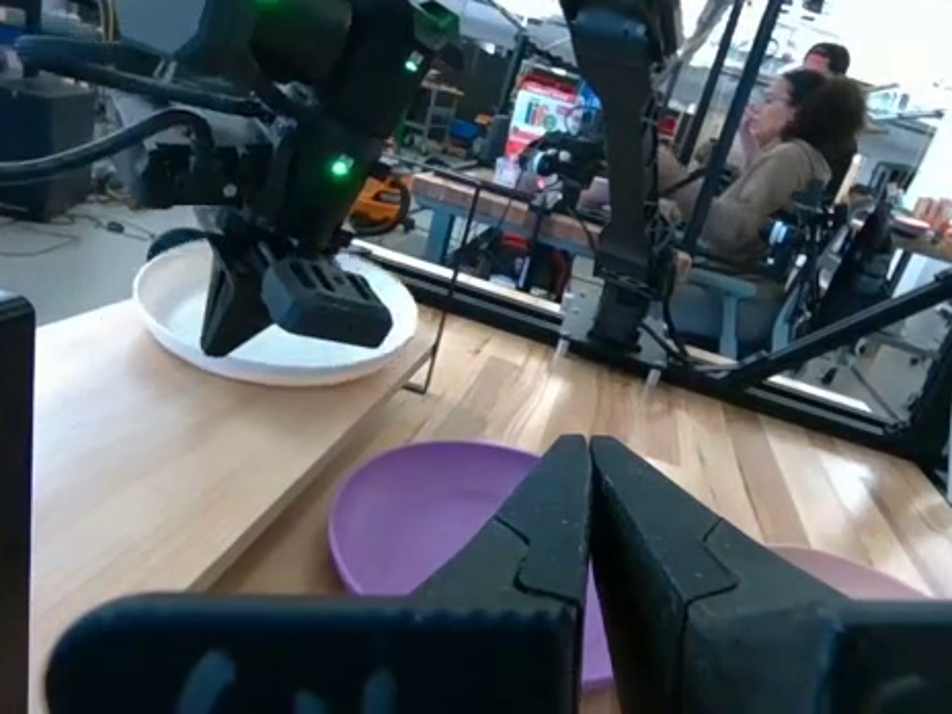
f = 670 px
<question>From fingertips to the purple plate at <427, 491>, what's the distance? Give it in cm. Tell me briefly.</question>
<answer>About 32.0 cm from the purple plate at <427, 491>.</answer>
